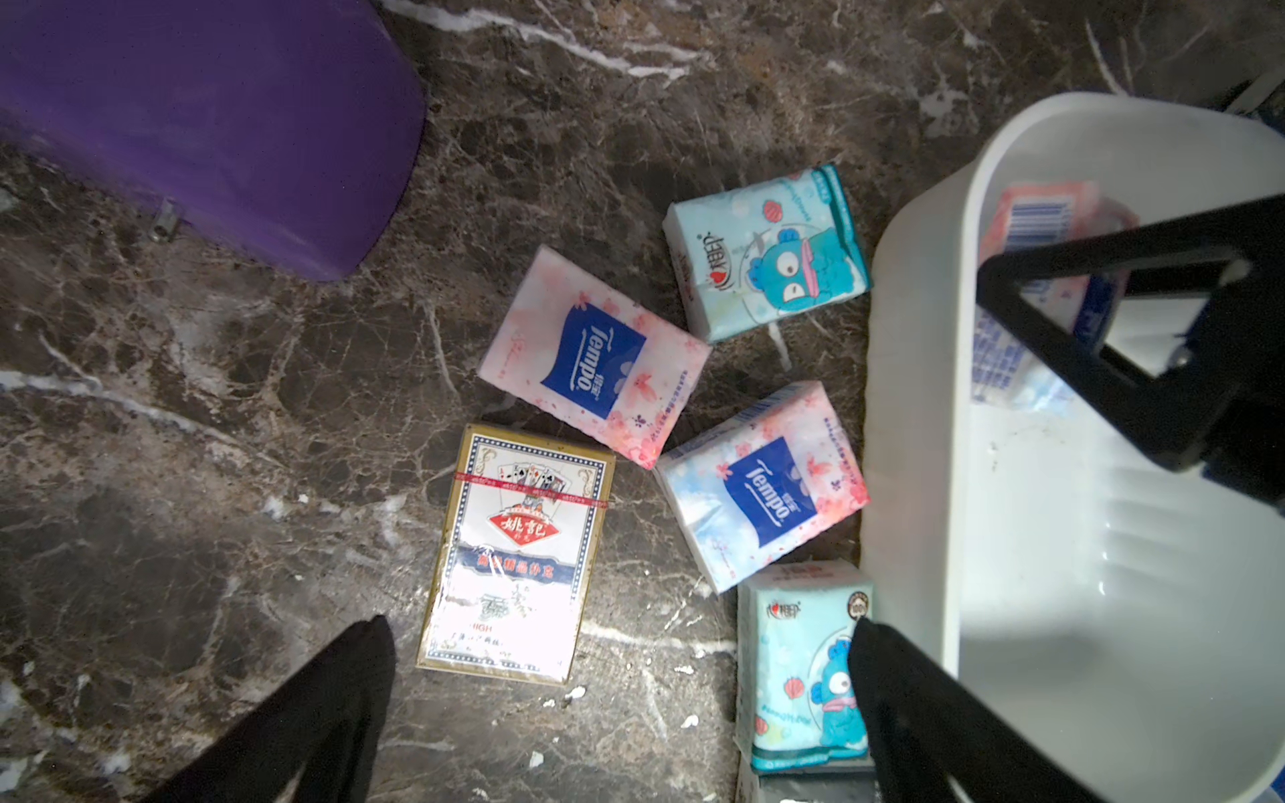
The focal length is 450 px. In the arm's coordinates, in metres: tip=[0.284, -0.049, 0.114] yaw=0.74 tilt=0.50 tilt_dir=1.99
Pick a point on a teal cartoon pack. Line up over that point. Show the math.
Teal cartoon pack: at (765, 252)
Where the gripper would land: (595, 530)
Offset right in the image ≈ 0.065 m
Offset up in the image ≈ 0.101 m
Image right, in the arm's axes = (cos(yaw), sin(yaw)) = (cos(0.74), sin(0.74)) = (0.738, 0.674)
Image up, in the arm's axes = (-sin(yaw), cos(yaw)) = (-0.674, 0.738)
Move = offset right · image right + offset up · image up = 0.065 · (0.738, 0.674) + 0.101 · (-0.674, 0.738) = (-0.020, 0.118) m
New position = tip + move = (0.284, -0.049) + (-0.020, 0.118) = (0.264, 0.069) m
Distance to move = √((-0.020)² + 0.118²) = 0.120 m
Lined up before moving (within 0.02 m)? 0.120 ≥ 0.02, so no
